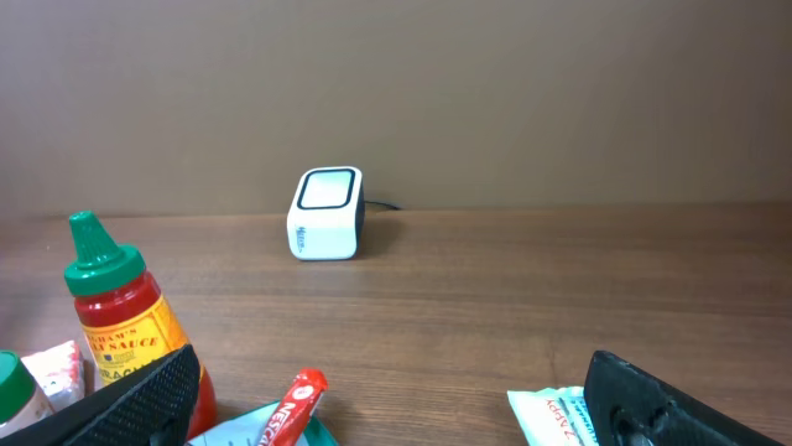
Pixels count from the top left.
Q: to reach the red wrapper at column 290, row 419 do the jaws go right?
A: no
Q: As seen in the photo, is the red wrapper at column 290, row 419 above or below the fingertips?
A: below
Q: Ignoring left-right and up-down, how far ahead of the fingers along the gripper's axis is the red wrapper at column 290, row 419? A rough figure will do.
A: approx. 0.12 m
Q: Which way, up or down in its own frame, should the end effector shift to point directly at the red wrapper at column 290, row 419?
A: down
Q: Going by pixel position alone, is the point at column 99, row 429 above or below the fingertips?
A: below
